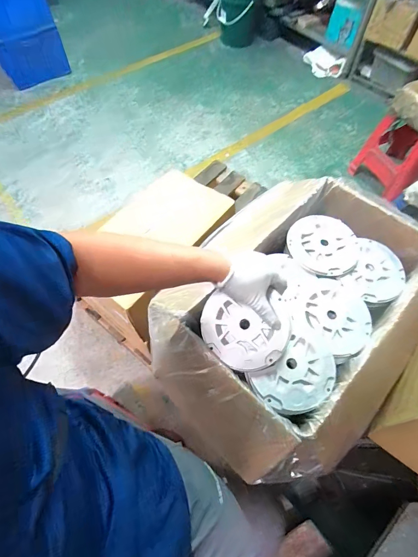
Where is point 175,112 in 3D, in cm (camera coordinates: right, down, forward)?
(-21.2, -104.4, 194.3)

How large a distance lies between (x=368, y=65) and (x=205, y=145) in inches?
45.51

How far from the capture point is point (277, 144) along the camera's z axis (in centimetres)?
179.8

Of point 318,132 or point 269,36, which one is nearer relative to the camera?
point 318,132

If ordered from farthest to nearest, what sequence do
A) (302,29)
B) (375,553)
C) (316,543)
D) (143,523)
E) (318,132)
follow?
1. (302,29)
2. (318,132)
3. (316,543)
4. (375,553)
5. (143,523)

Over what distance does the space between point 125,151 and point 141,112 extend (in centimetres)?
34.3

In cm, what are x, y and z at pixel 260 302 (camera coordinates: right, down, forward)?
(7.5, 3.5, 44.8)

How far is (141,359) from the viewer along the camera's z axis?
115.6 cm

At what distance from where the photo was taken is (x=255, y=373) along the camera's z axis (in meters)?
0.48

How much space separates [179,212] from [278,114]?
1437 millimetres

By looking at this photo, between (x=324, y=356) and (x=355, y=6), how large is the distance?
2.27 metres

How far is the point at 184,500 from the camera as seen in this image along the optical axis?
1.415ft

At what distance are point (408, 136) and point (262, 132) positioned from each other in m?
0.80

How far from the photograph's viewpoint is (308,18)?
2037 millimetres

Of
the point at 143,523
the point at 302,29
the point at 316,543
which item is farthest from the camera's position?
the point at 302,29

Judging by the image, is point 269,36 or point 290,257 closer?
point 290,257

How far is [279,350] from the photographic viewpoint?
465 mm

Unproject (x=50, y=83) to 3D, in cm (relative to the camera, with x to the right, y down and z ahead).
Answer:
(-107.0, -131.4, 208.8)

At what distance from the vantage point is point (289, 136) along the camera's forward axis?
71.00 inches

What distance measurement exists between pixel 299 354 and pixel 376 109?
2.02 m

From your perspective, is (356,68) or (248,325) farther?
(356,68)

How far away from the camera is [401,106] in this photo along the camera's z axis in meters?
1.33

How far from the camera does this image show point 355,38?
6.163 ft
